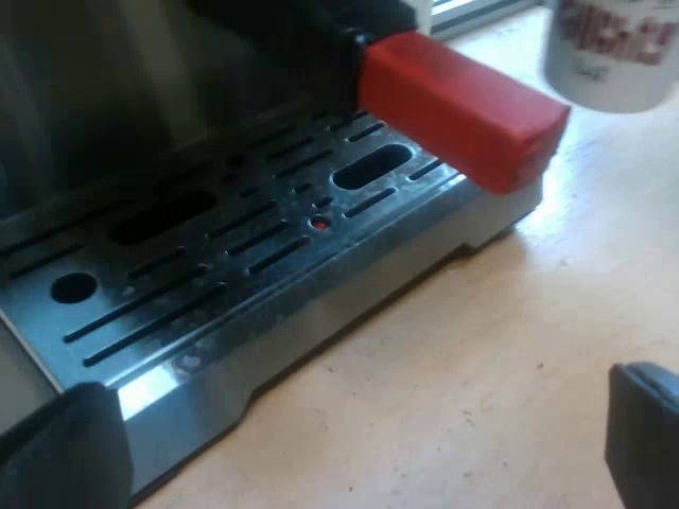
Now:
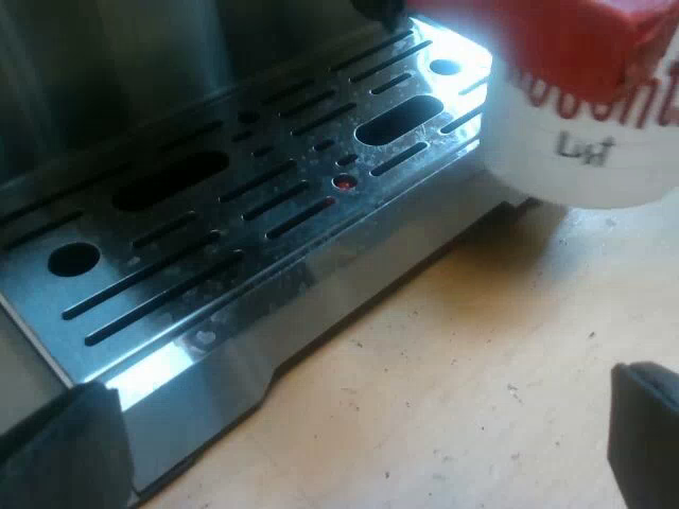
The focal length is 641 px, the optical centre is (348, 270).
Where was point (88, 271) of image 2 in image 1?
[87, 299]
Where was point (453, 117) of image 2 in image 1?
[420, 165]
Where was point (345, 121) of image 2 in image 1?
[322, 166]
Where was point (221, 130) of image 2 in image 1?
[209, 172]
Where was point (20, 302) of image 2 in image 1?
[25, 326]
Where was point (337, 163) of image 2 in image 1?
[315, 205]
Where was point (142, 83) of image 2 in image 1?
[139, 128]
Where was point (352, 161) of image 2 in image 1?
[328, 204]
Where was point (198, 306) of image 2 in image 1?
[184, 334]
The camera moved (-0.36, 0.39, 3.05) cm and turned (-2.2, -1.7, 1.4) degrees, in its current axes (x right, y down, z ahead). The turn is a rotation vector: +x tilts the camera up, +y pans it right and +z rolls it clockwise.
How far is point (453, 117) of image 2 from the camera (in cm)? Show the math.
In image 1: (420, 165)
Lens distortion: small
With the camera's turn undone = (420, 165) rotated by (2.2, 1.7, -1.4) degrees = (437, 137)
Disparity in y = 137 - 117 = 20 px
Pixels from centre = 137 - 270 = -133 px
Depth = (focal length * move down - pixels from centre * move ahead) / disparity = (641 * 0.39 - (-133) * 3.05) / 20 = (249.99 - (-405.65)) / 20 = 655.64 / 20 = 32.8 cm
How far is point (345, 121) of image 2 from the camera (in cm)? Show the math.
In image 1: (322, 166)
Lens distortion: small
With the camera's turn undone = (322, 166) rotated by (2.2, 1.7, -1.4) degrees = (338, 141)
Disparity in y = 141 - 121 = 20 px
Pixels from centre = 141 - 270 = -129 px
Depth = (focal length * move down - pixels from centre * move ahead) / disparity = (641 * 0.39 - (-129) * 3.05) / 20 = (249.99 - (-393.45)) / 20 = 643.44 / 20 = 32.2 cm
